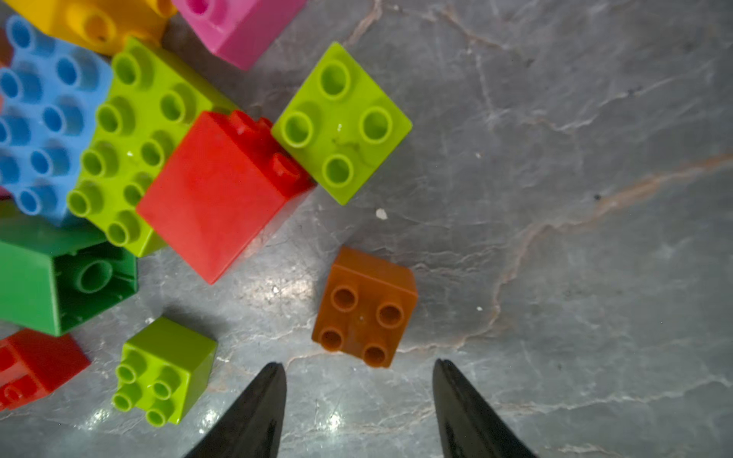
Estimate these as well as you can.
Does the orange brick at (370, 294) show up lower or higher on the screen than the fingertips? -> higher
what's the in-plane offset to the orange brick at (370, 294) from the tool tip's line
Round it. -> right: 0in, up: 1in
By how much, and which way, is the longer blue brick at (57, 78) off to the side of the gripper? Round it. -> left: 4in
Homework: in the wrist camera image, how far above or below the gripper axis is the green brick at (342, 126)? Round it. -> up: 3in
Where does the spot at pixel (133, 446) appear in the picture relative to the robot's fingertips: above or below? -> below
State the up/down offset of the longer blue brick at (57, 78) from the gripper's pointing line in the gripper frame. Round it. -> up: 4in
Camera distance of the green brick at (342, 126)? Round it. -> 3in
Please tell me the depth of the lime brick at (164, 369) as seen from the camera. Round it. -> 4in
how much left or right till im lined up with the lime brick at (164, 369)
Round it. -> left: 3in
